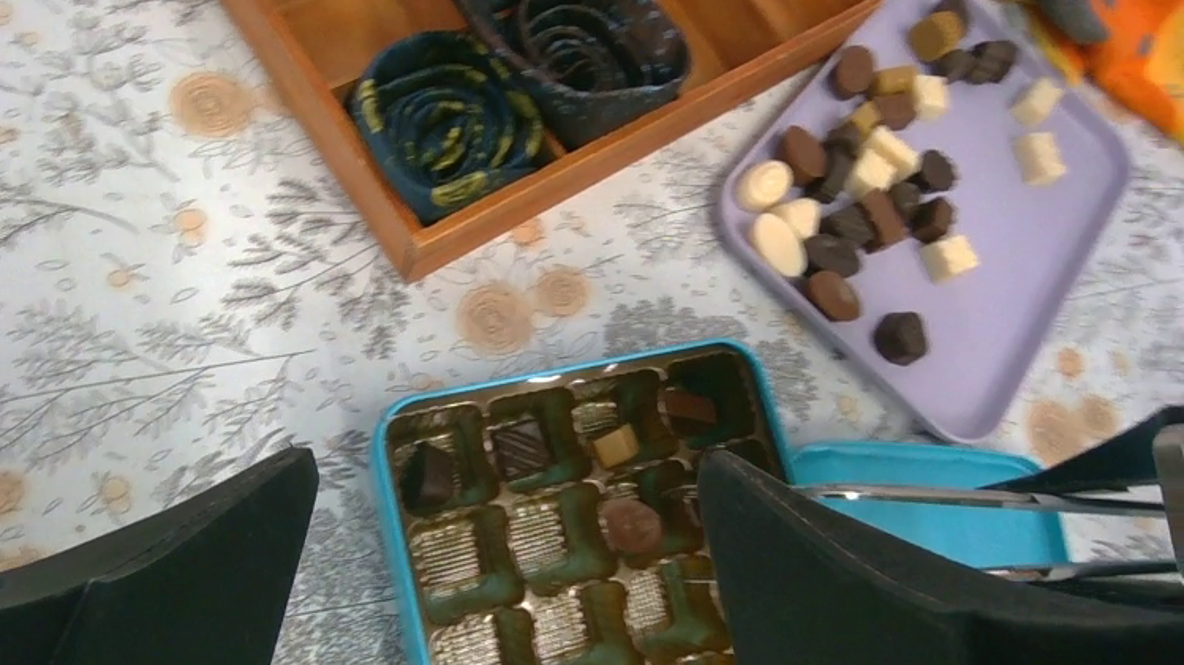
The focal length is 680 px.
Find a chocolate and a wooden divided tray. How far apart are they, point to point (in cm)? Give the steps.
Chocolate: pixel (897, 335), depth ≈ 39.4 cm
Wooden divided tray: pixel (762, 30), depth ≈ 39.5 cm
Offset in the image plane ≈ 19.5 cm
Depth offset = 39.5 - 39.4 = 0.1 cm
Total distance = sqrt(offset in the image plane^2 + depth offset^2) = sqrt(19.5^2 + 0.1^2) = 19.5 cm
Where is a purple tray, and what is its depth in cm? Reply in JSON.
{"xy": [1033, 228], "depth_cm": 46.2}
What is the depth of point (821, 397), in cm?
39.1
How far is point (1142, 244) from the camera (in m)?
0.490
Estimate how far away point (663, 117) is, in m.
0.351
